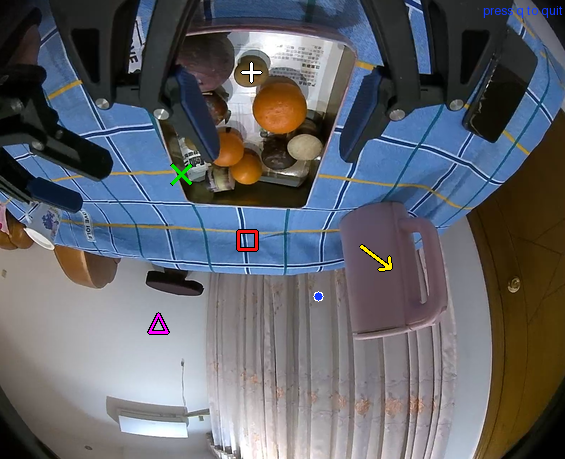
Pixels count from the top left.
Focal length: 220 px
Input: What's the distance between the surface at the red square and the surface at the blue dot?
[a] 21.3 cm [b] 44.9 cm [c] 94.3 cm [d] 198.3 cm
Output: c
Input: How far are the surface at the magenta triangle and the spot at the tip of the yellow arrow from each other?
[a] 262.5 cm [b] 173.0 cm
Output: a
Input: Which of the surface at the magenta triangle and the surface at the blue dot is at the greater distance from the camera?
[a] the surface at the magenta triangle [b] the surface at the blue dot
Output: a
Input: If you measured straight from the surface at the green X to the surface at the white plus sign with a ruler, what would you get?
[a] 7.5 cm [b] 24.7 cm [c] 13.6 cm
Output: c
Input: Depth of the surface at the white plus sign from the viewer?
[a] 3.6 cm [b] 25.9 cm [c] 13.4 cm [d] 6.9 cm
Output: c
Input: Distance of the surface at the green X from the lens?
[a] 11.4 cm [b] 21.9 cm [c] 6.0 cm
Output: b
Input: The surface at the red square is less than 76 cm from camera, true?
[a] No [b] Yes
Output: b
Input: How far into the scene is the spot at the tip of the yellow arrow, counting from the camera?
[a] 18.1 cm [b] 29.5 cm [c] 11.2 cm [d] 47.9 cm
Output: b
